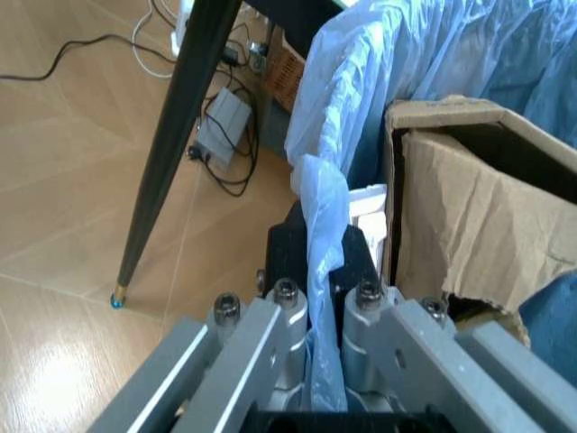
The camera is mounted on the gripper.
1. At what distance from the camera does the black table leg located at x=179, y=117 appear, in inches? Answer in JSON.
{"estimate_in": 15.7}
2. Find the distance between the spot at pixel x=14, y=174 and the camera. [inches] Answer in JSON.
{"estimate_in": 29.9}
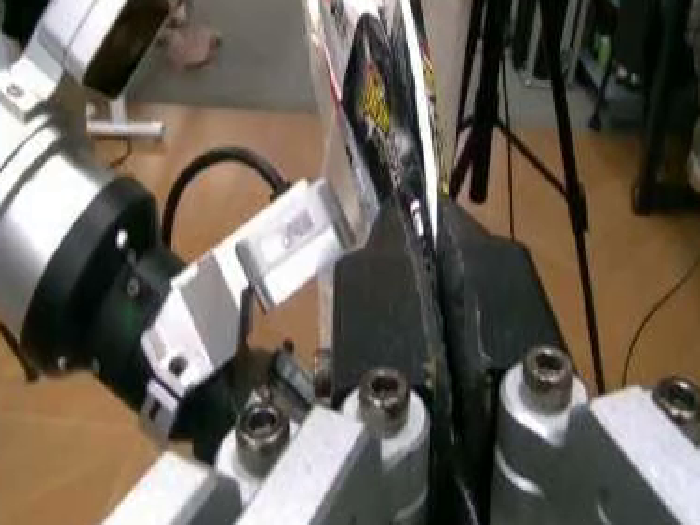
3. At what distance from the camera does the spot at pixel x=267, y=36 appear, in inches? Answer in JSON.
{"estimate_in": 133.8}
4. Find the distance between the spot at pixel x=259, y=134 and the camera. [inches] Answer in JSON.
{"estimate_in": 100.5}
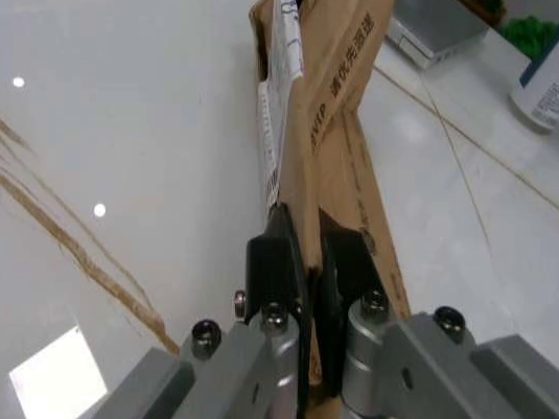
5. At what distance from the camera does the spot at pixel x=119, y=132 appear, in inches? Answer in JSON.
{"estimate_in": 7.7}
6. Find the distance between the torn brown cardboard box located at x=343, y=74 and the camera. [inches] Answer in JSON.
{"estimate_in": 7.7}
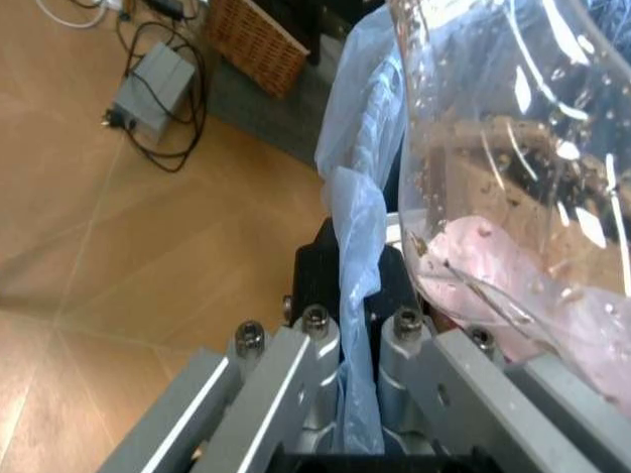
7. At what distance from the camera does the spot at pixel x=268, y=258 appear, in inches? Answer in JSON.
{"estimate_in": 39.3}
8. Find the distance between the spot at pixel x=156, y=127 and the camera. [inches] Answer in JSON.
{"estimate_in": 37.0}
